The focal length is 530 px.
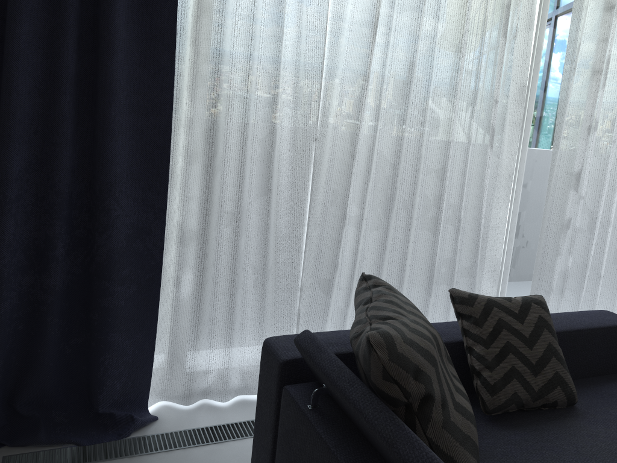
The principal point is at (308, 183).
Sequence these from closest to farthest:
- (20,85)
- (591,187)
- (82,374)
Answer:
(20,85)
(82,374)
(591,187)

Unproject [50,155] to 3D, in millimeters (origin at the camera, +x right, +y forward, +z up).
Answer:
(-848, 1748, 94)

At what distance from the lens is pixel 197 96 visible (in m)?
2.01

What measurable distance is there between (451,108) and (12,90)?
1744 mm

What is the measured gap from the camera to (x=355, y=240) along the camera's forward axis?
235 cm

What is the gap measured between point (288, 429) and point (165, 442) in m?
0.69

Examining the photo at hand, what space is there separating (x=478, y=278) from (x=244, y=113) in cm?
149

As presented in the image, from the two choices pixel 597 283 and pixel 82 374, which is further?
pixel 597 283

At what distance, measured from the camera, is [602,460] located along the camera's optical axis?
4.88 ft

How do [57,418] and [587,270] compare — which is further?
[587,270]

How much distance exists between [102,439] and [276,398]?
0.77m

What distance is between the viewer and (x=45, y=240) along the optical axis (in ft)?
5.86

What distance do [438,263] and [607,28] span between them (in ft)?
4.71

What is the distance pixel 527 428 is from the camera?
1.64 metres

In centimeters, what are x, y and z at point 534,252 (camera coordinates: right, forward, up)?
(130, 306, -39)

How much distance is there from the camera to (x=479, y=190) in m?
2.57

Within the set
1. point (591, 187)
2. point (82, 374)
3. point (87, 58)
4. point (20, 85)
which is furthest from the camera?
point (591, 187)

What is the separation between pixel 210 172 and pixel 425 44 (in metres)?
1.12

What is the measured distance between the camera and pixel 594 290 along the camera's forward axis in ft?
9.74

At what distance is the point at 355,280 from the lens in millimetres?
2423

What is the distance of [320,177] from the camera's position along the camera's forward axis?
2.25 metres

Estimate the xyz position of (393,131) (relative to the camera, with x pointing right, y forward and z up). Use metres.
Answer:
(0.37, 2.35, 0.23)

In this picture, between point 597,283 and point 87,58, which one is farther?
point 597,283
